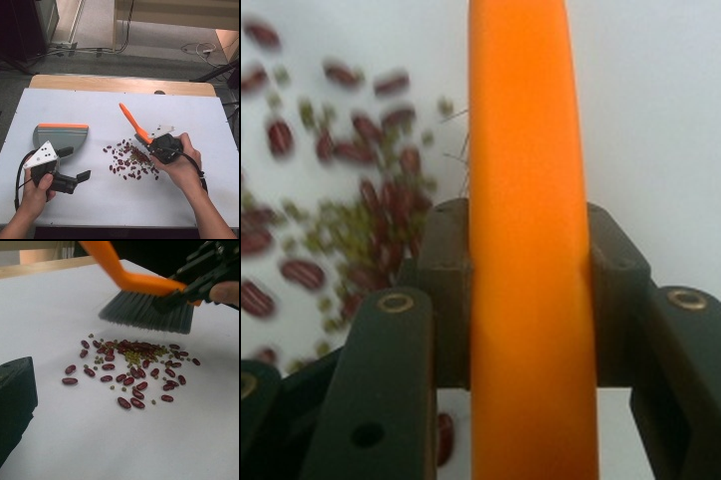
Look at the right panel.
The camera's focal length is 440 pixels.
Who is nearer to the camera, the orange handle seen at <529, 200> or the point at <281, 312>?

orange handle seen at <529, 200>

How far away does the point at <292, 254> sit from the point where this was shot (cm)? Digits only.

15.5

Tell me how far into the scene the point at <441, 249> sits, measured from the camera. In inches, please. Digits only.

3.2

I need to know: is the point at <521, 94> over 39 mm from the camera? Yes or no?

yes

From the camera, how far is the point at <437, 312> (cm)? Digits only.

7.7

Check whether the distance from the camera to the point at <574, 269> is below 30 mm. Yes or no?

no

